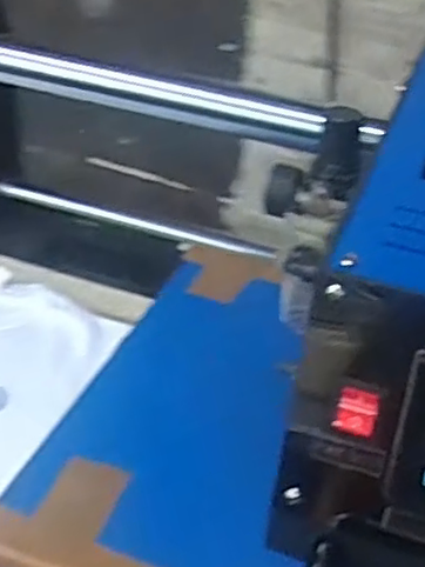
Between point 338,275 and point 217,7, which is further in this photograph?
point 217,7

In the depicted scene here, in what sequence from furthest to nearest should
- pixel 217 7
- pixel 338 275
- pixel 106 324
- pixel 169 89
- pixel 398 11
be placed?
pixel 217 7 > pixel 398 11 > pixel 106 324 > pixel 169 89 > pixel 338 275

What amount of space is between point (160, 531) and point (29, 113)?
3.523 ft

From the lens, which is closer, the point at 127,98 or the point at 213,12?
the point at 127,98

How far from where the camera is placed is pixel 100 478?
0.596 m

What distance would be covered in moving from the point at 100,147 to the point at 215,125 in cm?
81.2

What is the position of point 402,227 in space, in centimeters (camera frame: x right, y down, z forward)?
(10.1, -2.9, 39.8)

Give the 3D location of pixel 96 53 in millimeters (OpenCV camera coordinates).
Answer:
(-211, -417, 1372)

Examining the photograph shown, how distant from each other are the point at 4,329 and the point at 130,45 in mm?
654

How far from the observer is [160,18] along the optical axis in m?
1.299

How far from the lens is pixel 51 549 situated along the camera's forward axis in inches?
21.63

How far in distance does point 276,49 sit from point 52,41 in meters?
0.428

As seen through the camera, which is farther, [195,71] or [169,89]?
[195,71]

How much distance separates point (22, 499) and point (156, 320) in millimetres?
224

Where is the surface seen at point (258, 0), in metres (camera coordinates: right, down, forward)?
(0.074, -0.456, 1.194)

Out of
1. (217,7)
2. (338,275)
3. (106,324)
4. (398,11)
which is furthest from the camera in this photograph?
(217,7)

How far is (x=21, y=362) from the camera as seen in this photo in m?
0.876

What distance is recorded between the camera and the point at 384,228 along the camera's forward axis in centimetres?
39.5

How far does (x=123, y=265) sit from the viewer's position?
1108mm

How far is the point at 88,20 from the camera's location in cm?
134.1

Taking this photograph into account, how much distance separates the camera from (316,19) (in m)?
1.141

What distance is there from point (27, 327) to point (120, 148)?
2.181 ft

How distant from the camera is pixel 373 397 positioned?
372mm
